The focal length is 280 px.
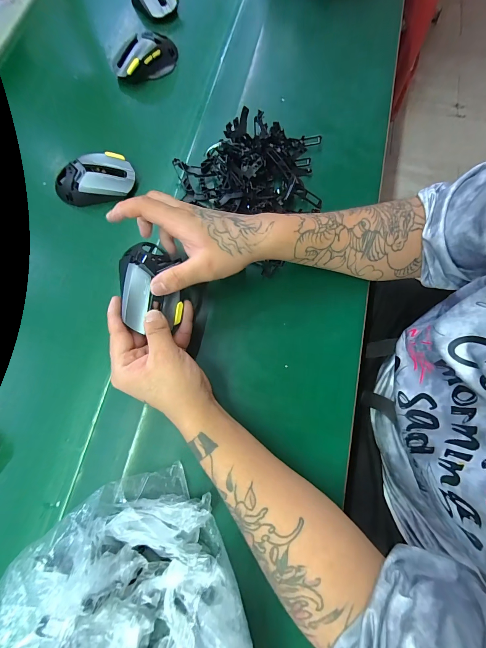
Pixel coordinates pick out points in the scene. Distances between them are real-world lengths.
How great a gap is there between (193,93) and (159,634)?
2.397ft

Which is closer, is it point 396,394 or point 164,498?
point 164,498

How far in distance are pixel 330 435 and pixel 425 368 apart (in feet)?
0.450

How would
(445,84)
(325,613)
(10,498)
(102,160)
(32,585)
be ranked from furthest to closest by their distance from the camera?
1. (445,84)
2. (102,160)
3. (10,498)
4. (32,585)
5. (325,613)

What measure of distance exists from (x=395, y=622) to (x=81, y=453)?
0.330 metres

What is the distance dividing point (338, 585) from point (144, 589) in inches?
6.97

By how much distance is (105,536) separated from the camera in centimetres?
26.9

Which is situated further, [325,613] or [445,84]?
[445,84]

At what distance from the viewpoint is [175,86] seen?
48.0 centimetres

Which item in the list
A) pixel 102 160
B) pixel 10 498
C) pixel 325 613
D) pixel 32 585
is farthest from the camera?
pixel 102 160

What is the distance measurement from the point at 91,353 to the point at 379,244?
1.274ft

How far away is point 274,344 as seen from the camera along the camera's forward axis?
370 mm

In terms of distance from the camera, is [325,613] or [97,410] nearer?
[325,613]

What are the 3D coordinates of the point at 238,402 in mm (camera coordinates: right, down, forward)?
(-5, 94, 344)

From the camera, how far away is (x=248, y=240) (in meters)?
0.301

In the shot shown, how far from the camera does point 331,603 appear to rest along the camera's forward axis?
9.10 inches

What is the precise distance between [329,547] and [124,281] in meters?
0.321

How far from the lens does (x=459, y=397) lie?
287 mm

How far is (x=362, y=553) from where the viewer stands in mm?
260

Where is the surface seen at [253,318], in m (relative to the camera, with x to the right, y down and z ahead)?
(0.014, -0.007, 0.376)

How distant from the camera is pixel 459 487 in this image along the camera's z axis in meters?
0.223

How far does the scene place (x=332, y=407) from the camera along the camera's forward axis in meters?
0.350

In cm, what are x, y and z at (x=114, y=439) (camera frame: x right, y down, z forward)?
(-15.1, 13.5, 33.2)
